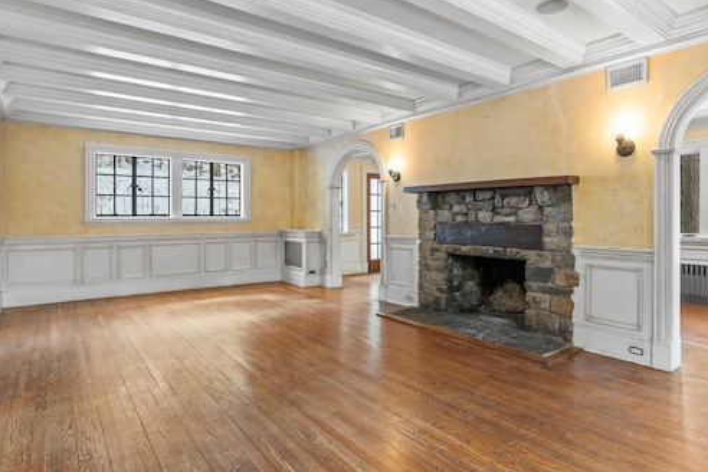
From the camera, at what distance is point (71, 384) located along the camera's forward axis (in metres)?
3.47

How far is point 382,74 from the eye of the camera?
4159 millimetres

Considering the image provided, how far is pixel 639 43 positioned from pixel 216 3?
3.29 m

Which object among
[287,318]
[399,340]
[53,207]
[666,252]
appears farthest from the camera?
[53,207]

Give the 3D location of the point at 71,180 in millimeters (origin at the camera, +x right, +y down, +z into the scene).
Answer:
(-4119, -828, 6734)

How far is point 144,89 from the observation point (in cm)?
488

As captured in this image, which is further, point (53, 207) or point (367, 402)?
point (53, 207)

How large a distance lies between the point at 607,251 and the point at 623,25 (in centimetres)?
184

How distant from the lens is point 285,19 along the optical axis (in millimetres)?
3019

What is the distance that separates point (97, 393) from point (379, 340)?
2.34m

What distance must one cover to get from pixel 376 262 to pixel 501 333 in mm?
5728

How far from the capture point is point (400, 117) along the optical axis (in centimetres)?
583

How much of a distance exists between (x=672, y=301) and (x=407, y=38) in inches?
118

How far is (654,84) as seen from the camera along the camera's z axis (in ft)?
11.0

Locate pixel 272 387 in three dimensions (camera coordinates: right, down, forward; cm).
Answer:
(-58, 110, 328)

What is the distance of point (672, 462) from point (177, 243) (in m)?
7.15

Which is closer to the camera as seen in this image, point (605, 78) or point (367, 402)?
point (367, 402)

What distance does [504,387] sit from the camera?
123 inches

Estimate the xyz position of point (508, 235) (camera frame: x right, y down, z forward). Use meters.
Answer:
(1.63, -0.01, 4.44)

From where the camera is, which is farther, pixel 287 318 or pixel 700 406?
pixel 287 318

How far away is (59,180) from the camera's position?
6.65m

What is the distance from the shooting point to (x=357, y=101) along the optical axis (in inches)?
204

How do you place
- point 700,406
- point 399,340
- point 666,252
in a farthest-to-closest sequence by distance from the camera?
point 399,340 → point 666,252 → point 700,406
